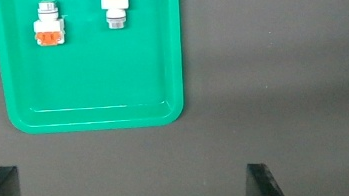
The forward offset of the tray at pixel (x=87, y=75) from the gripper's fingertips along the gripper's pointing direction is 43.0 cm.
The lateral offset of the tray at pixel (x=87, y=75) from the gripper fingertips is 10.0 cm to the left.
